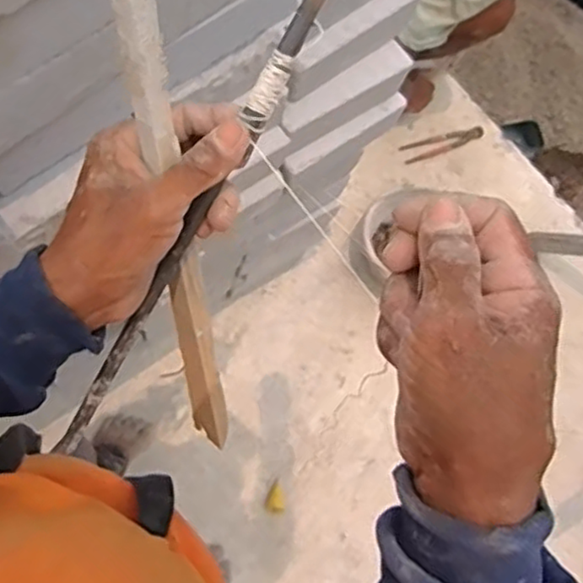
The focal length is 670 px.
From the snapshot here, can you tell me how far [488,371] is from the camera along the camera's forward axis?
269mm

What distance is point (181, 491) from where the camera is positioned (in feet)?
4.746

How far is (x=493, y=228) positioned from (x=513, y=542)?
0.123 metres

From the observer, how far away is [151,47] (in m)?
0.289

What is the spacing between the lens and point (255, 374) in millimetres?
1527

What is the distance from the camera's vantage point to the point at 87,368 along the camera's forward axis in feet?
4.730

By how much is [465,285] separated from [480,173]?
5.240ft

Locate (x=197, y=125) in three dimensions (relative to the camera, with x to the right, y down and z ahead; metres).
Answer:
(-0.052, -0.090, 0.345)

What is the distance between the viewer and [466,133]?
1.791m

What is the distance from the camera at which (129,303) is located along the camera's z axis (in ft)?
1.161

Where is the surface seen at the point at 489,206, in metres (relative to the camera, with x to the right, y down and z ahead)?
(0.086, -0.040, 0.308)

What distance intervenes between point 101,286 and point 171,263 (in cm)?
5.6

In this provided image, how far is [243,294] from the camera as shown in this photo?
152.5 cm

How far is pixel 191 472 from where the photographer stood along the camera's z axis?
1.446 meters

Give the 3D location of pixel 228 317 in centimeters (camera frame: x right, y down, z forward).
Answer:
(-15.2, 5.0, 153.1)
